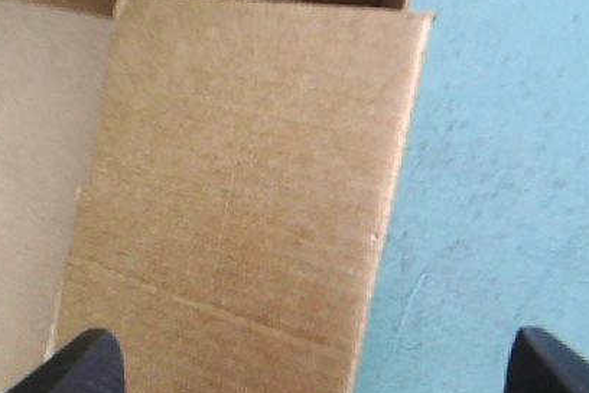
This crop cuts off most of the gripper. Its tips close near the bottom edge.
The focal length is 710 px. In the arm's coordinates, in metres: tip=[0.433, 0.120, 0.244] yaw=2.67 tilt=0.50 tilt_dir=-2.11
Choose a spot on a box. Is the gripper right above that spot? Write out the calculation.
Box: at (23, 156)
Spot straight below the gripper: (288, 326)
Error right in the image ≈ -0.107 m
Error up in the image ≈ 0.065 m
Image right, in the arm's axes = (cos(yaw), sin(yaw)) = (cos(2.67), sin(2.67)) = (-0.891, 0.454)
Image up, in the arm's axes = (-sin(yaw), cos(yaw)) = (-0.454, -0.891)
Move = error right * image right + error up * image up = -0.107 * (-0.891, 0.454) + 0.065 * (-0.454, -0.891) = (0.066, -0.106) m
Target = tip + move = (0.433, 0.120) + (0.066, -0.106) = (0.499, 0.014) m
Length of the move = sqrt(0.066^2 + (-0.106)^2) = 0.125 m
Lined up (within 0.02 m)? 0.125 >= 0.02, so no
